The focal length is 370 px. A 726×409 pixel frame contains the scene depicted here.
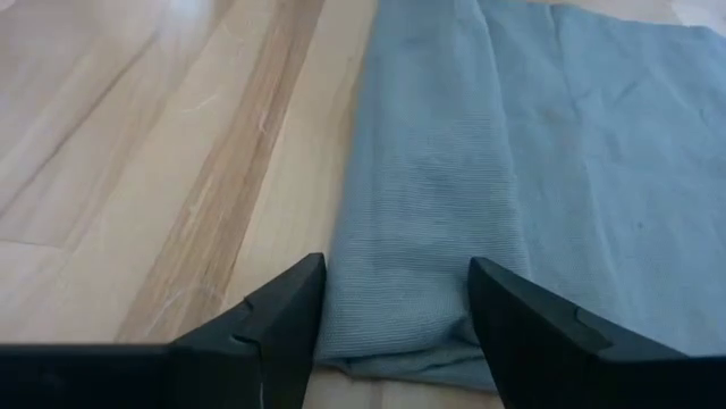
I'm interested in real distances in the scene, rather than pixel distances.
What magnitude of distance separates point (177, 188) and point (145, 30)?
86 millimetres

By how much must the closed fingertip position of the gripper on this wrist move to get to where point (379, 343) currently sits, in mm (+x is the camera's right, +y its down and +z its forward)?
(-6, 17, -13)

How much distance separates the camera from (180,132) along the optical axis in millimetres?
131

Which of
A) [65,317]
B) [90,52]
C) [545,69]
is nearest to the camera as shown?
[65,317]

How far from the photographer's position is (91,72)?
14.0 cm

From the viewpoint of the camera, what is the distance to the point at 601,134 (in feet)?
0.522

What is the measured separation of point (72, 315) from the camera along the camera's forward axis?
0.094 metres

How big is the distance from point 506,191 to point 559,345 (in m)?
0.069

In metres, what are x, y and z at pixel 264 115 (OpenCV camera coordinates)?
(-0.037, -0.034, 0.140)

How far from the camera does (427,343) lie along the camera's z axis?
0.100m

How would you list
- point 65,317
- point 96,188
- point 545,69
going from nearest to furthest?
point 65,317
point 96,188
point 545,69

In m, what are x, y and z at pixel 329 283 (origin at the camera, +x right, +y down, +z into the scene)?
(-0.010, 0.022, 0.104)

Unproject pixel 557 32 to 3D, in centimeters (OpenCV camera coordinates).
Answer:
(10.4, -9.3, 19.7)

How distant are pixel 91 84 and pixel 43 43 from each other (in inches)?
1.23

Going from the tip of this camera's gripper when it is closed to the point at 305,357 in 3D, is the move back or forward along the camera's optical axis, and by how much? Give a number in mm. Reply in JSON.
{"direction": "back", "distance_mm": 24}

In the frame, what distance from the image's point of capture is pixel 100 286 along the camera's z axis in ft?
0.325

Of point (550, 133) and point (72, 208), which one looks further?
point (550, 133)

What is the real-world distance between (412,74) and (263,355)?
13.0cm

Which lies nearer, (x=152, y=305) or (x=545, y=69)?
(x=152, y=305)

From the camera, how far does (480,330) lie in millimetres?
97

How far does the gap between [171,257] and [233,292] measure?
0.021 m

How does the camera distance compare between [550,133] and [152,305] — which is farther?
[550,133]

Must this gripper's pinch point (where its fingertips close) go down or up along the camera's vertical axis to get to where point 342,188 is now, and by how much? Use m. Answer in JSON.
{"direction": "up", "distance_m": 0.025}

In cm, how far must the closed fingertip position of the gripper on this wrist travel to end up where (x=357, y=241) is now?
1.5

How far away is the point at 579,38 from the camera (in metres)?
0.196

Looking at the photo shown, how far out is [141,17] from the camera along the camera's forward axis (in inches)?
6.36
